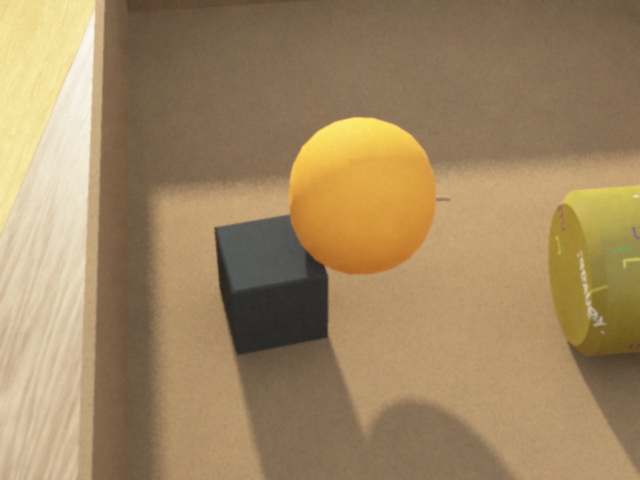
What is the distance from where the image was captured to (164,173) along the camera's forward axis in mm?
746

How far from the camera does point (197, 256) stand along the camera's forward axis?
2.274 feet

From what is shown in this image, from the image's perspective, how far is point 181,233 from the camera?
0.71m

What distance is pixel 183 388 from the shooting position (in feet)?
2.04

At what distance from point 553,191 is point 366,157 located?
0.662 ft

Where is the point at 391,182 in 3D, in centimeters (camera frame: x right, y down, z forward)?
(3.5, -2.8, 57.3)

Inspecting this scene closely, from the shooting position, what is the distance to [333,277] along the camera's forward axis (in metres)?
0.68

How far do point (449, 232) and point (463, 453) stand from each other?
16.0 cm

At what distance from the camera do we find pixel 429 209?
59.0cm

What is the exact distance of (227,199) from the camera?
2.390 ft

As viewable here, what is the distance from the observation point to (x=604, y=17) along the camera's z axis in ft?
2.85

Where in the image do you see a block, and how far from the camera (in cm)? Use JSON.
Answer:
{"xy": [270, 285], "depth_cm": 60.7}

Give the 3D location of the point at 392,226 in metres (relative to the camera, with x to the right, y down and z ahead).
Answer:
(0.036, -0.007, 0.577)

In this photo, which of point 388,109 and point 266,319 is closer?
point 266,319

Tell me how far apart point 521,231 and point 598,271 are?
0.423ft

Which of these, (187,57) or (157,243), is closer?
(157,243)

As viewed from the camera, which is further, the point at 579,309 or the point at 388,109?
the point at 388,109

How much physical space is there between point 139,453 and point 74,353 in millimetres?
81
